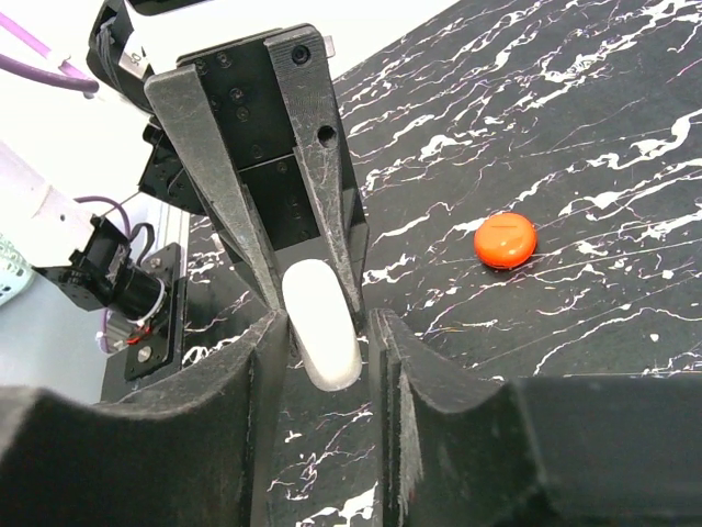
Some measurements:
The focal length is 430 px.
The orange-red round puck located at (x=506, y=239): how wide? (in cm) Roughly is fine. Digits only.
5
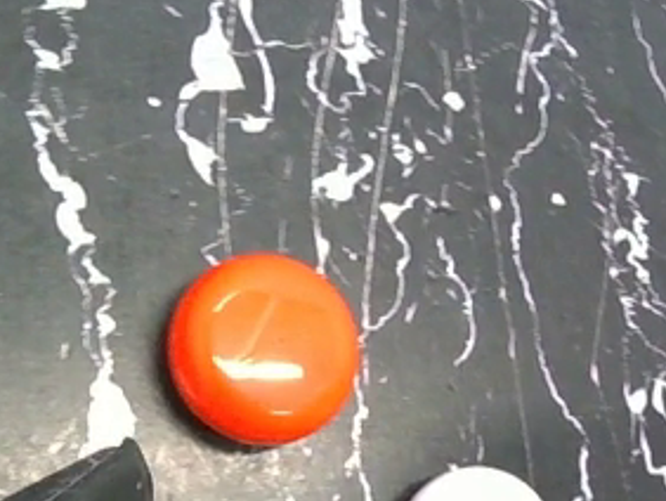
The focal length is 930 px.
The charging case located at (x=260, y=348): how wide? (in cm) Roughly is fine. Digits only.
5
